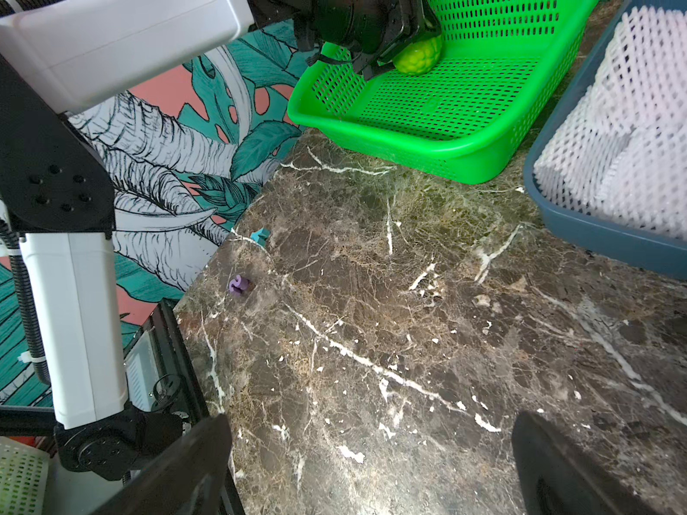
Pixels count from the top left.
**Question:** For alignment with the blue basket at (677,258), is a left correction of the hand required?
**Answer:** no

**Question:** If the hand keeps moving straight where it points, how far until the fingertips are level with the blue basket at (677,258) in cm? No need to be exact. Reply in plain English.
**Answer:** The blue basket at (677,258): 11 cm.

